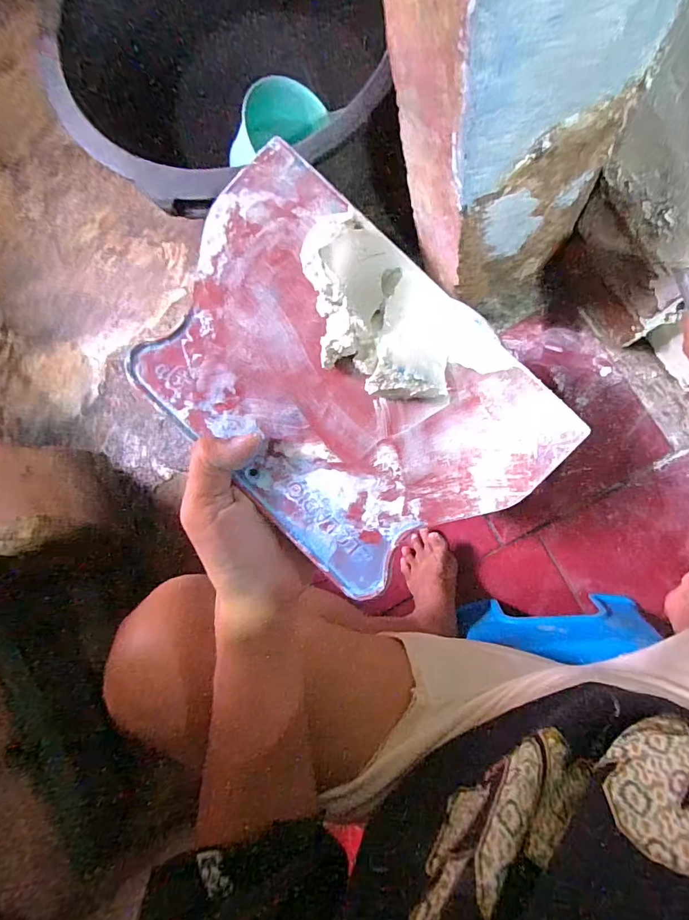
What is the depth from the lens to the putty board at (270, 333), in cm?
21.5
